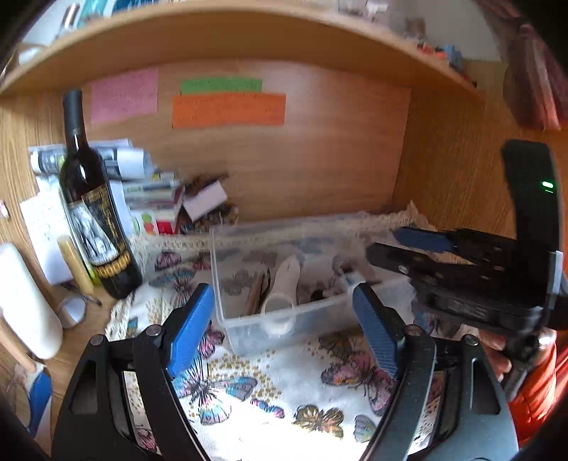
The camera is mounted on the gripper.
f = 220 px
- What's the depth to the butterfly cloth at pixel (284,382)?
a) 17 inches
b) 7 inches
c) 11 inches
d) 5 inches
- b)
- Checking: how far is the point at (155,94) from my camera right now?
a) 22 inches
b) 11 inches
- b)
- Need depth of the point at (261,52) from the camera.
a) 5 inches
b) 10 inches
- b)
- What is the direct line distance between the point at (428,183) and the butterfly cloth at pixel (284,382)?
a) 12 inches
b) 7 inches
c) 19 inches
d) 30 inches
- c)
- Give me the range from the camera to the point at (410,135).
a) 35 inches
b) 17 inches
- b)
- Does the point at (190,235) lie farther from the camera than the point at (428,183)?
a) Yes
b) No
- b)
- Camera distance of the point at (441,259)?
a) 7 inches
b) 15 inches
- b)
